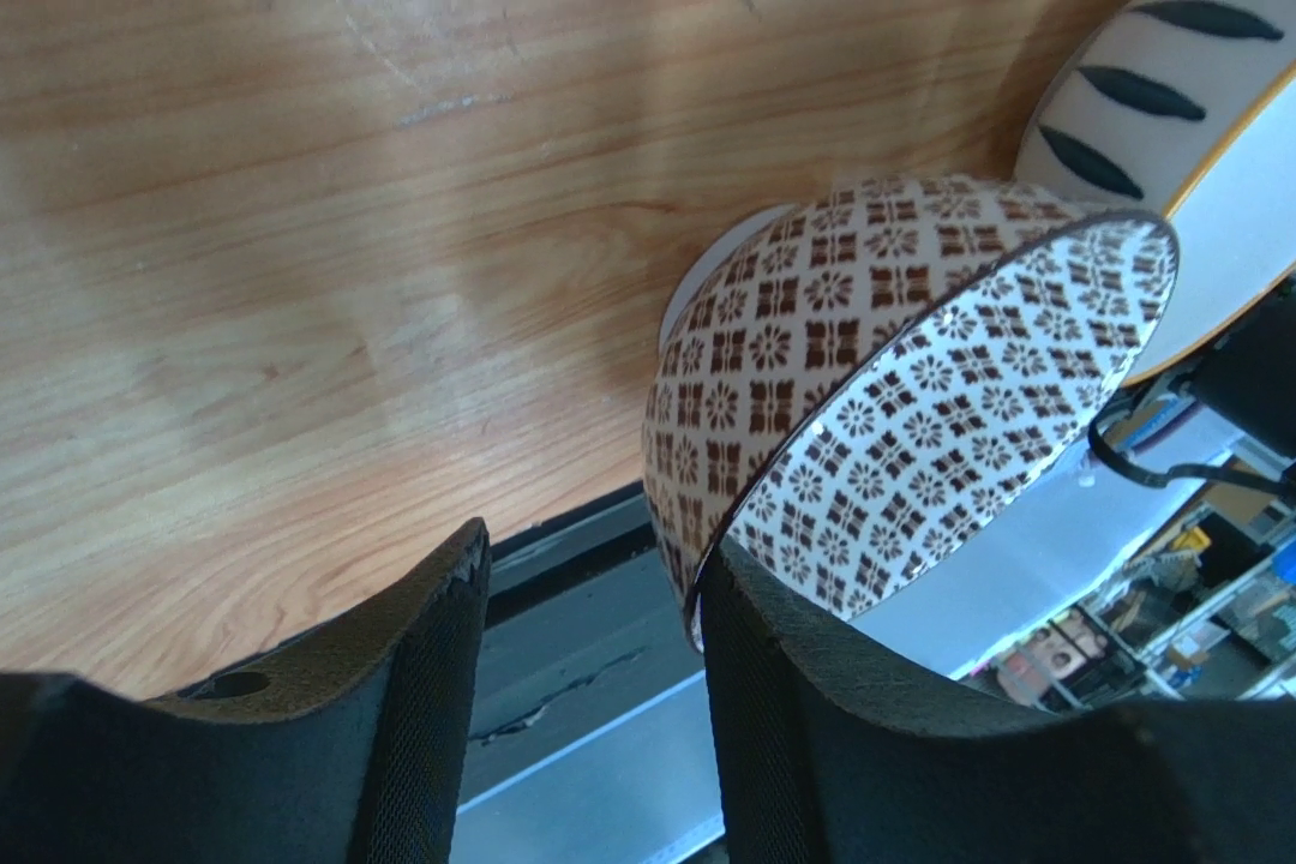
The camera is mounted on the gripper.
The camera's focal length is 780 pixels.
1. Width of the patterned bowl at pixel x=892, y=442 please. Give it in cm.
The patterned bowl at pixel x=892, y=442: about 9.6cm.
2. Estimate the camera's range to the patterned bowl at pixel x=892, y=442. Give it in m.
Around 0.192m.
